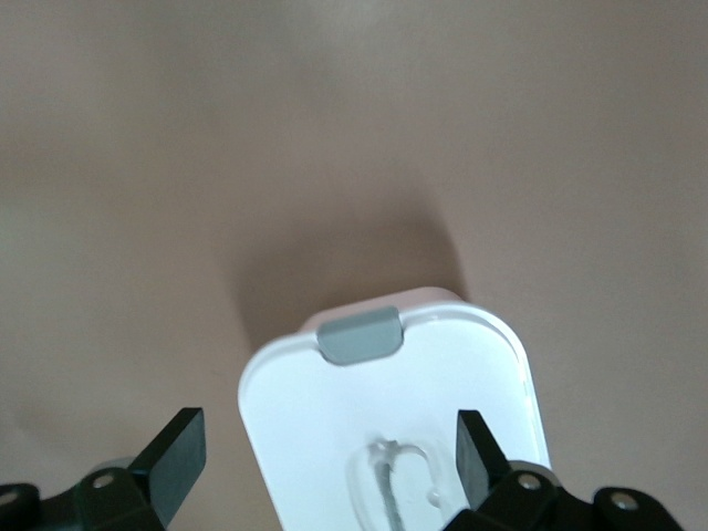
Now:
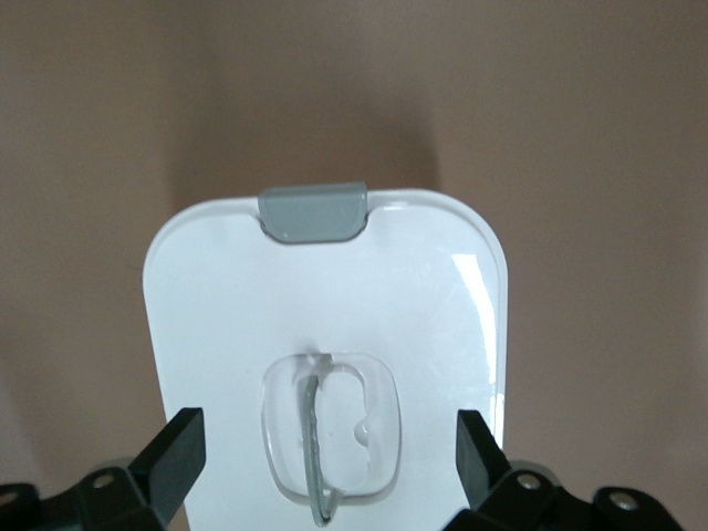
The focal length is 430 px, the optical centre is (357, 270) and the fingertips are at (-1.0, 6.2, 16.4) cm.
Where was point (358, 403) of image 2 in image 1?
[425, 474]
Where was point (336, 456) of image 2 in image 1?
[416, 518]
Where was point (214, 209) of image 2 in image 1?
[284, 348]
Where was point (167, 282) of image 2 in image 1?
[260, 408]
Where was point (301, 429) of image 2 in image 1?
[383, 502]
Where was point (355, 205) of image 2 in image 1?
[392, 328]
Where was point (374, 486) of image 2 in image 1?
out of view
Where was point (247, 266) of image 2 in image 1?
[317, 386]
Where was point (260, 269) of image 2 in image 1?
[328, 386]
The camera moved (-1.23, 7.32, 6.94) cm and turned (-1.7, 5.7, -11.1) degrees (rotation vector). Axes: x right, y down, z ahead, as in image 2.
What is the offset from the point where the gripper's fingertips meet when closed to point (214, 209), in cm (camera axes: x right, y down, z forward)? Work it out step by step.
Same point in image 1: (284, 348)
Lens distortion: small
With the camera's turn undone = (284, 348) rotated by (1.7, -5.7, 11.1) degrees = (227, 317)
Shift in y = 317 - 209 = 108 px
Pixels from centre = 317 - 270 = 47 px
Depth = (focal length * move down - pixels from centre * move ahead) / shift = (430 * 7.32 - 47 * 6.94) / 108 = (3147.6 - 326.18) / 108 = 2821.42 / 108 = 26.1 cm
Right of the camera = (x - centre x) * depth / focal length = (214 - 357) * 26.1 / 430 = -8.7 cm
Down from the camera = (y - centre y) * depth / focal length = (209 - 270) * 26.1 / 430 = -3.7 cm
Offset = (right, down, depth) - fingertips = (-8.7, -3.7, 26.1) - (-1.0, 6.2, 16.4) = (-7.7, -9.9, 9.7) cm
Between the fingers? no
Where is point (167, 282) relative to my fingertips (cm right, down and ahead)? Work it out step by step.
Same point in image 1: (260, 408)
Lens distortion: small
With the camera's turn undone = (260, 408) rotated by (1.7, -5.7, 11.1) degrees = (191, 372)
Shift in y = 372 - 282 = 90 px
Pixels from centre = 372 - 270 = 102 px
Depth = (focal length * move down - pixels from centre * move ahead) / shift = (430 * 7.32 - 102 * 6.94) / 90 = (3147.6 - 707.88) / 90 = 2439.72 / 90 = 27.1 cm
Right of the camera = (x - centre x) * depth / focal length = (167 - 357) * 27.1 / 430 = -12.0 cm
Down from the camera = (y - centre y) * depth / focal length = (282 - 270) * 27.1 / 430 = 0.8 cm
Offset = (right, down, depth) - fingertips = (-12.0, 0.8, 27.1) - (-1.0, 6.2, 16.4) = (-11.0, -5.4, 10.7) cm
Between the fingers? no
